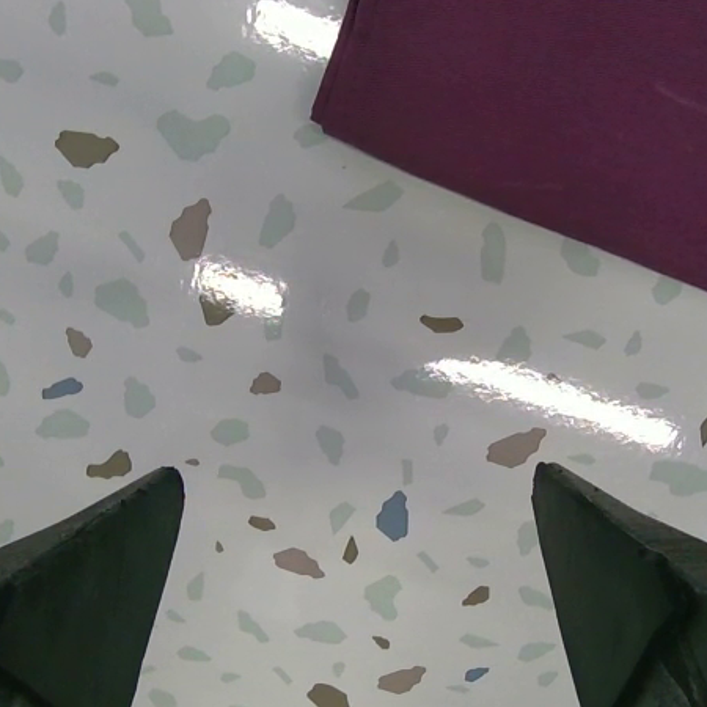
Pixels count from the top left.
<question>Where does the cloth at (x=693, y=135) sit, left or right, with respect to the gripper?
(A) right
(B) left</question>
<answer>(A)</answer>
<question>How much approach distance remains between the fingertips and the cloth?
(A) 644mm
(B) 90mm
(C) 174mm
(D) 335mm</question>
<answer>(B)</answer>
